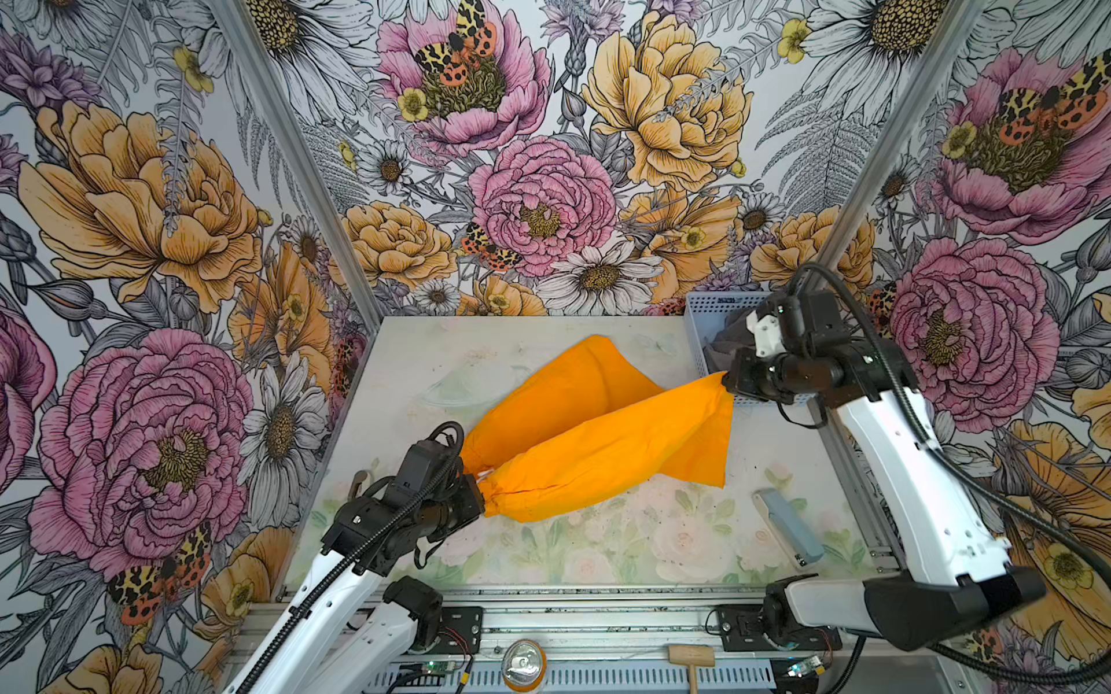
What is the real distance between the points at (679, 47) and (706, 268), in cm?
50.8
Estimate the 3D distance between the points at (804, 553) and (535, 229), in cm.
87.3
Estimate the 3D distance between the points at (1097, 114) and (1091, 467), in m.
0.452
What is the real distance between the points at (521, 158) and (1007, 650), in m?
1.200
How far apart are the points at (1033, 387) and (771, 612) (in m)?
0.506
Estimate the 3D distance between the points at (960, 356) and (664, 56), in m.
0.742
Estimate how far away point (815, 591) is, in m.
0.598
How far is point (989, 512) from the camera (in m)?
0.709
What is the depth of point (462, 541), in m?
0.856
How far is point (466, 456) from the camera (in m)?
0.938
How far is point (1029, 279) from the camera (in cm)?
64.6
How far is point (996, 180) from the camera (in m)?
0.690
